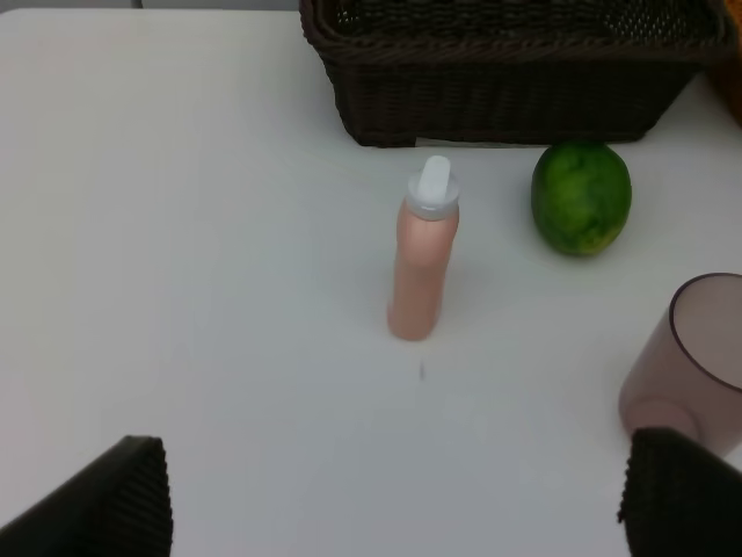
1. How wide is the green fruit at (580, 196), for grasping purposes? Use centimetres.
about 6.2 centimetres
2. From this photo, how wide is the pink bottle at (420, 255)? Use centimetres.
about 2.9 centimetres
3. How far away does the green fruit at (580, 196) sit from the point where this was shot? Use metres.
about 0.442 metres
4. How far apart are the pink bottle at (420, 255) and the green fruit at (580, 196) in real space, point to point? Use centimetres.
about 13.5 centimetres
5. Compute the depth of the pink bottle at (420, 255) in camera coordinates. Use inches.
about 14.5 inches
